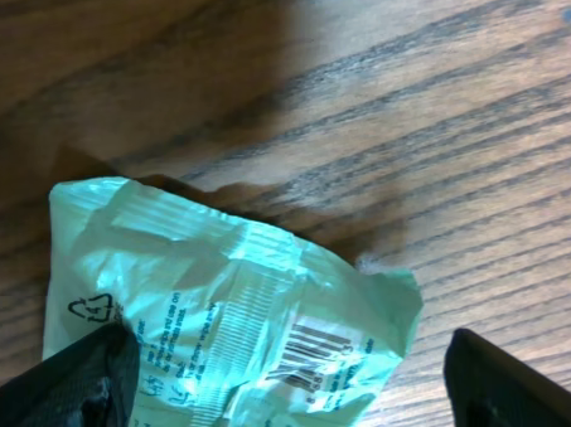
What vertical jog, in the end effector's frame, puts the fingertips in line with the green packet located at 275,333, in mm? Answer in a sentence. In gripper coordinates, the vertical delta from the gripper's pointing axis to the green packet located at 275,333 is 10 mm up.
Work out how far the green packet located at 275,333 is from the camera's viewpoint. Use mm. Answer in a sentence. The range from the camera to the green packet located at 275,333 is 85 mm.
